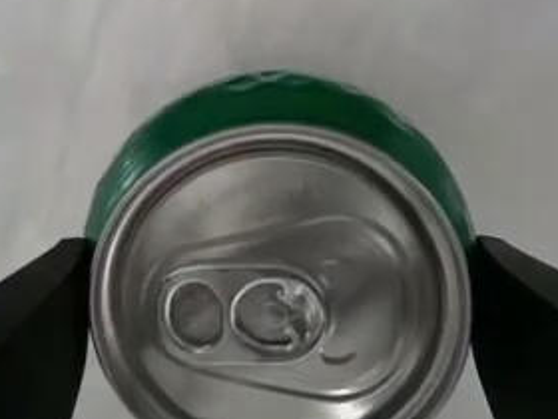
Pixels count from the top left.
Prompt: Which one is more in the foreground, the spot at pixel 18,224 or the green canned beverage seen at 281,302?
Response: The green canned beverage seen at 281,302

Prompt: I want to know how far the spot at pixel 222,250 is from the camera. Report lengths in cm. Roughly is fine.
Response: About 9 centimeters

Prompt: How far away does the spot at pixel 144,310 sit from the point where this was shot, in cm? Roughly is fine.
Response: About 9 centimeters

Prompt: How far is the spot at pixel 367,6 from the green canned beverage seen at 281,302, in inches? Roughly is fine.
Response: About 5 inches

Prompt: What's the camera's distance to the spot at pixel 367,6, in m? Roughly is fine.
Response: About 0.20 meters

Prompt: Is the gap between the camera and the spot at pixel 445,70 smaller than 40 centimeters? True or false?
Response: True

